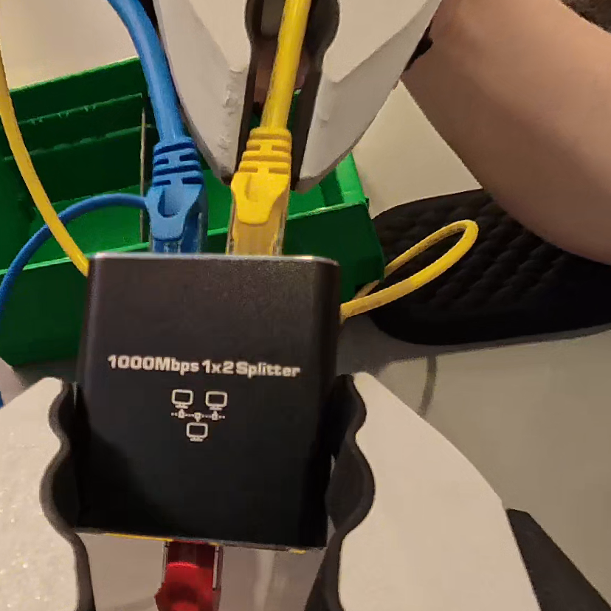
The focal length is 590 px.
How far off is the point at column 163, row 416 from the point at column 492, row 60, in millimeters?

Roughly 257 millimetres.

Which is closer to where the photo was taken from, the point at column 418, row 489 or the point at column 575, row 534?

the point at column 418, row 489

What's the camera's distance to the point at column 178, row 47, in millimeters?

142 millimetres, roughly.

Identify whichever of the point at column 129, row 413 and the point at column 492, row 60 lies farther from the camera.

The point at column 492, row 60.

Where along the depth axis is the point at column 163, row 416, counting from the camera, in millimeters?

It's roughly 110 millimetres from the lens.

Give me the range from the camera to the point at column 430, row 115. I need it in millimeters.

It's about 341 millimetres away.

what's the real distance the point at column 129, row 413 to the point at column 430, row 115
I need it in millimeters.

Close to 272 millimetres.

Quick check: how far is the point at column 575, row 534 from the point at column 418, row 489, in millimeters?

Close to 283 millimetres.

